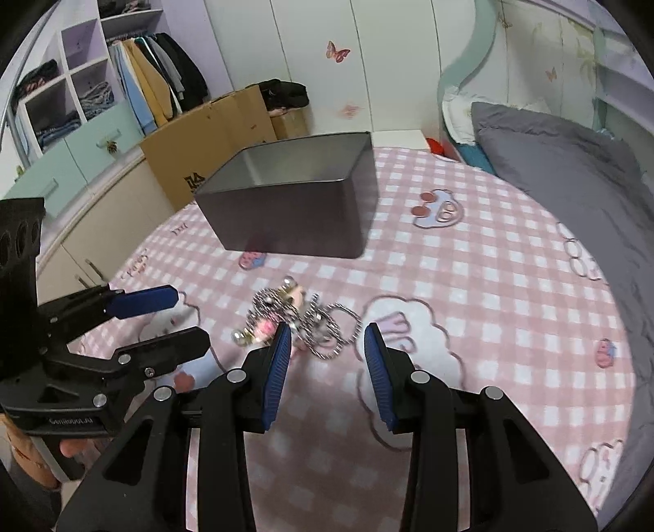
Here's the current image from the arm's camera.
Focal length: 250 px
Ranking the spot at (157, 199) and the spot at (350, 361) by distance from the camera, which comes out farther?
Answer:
the spot at (157, 199)
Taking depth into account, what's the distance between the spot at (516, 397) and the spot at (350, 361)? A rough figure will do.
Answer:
4 inches
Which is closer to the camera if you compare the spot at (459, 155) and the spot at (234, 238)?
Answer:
the spot at (234, 238)
